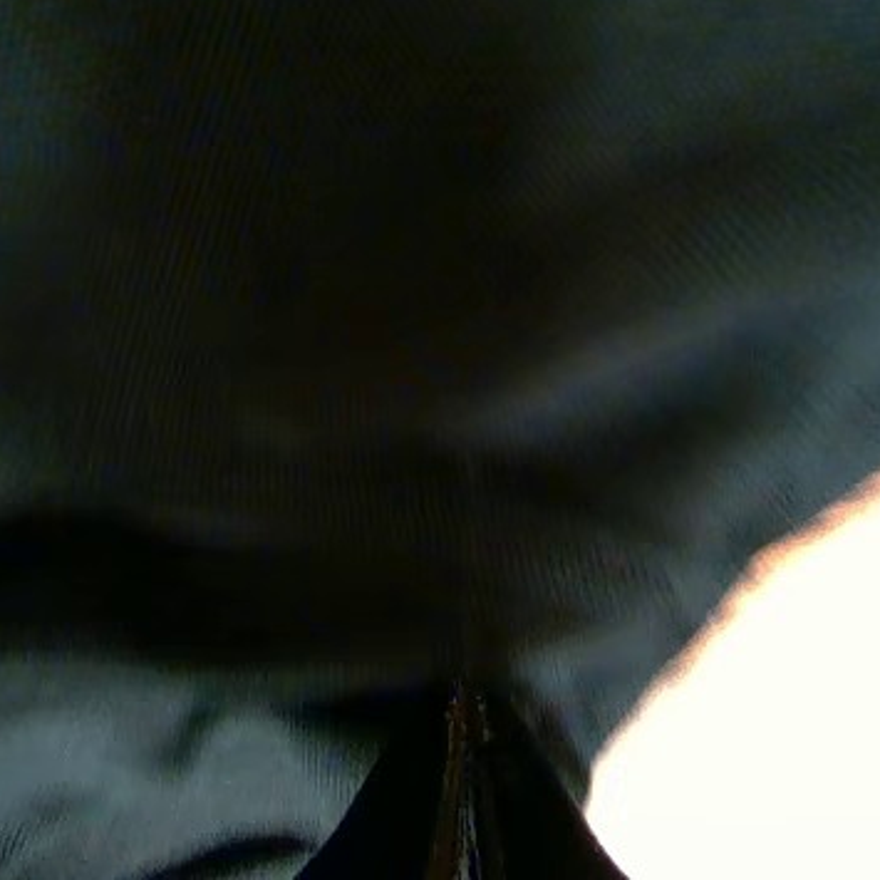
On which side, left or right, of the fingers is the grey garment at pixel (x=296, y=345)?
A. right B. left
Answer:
B.
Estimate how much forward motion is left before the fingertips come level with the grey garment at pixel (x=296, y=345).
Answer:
1.3 centimeters
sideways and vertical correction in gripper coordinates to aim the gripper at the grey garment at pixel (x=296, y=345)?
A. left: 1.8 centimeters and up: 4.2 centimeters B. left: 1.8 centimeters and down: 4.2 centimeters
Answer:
A.
